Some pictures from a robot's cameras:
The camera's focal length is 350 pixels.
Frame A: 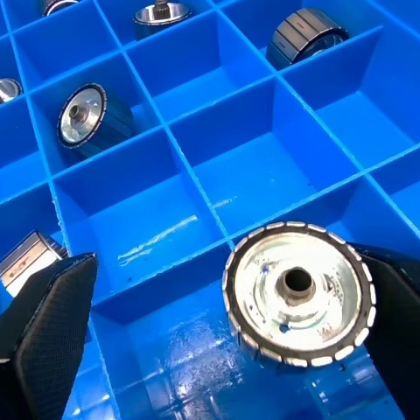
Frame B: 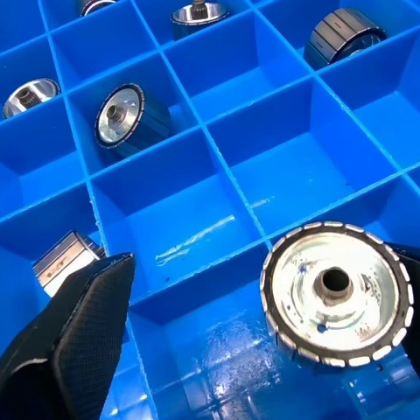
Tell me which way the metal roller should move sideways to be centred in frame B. Left.
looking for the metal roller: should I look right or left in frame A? Right.
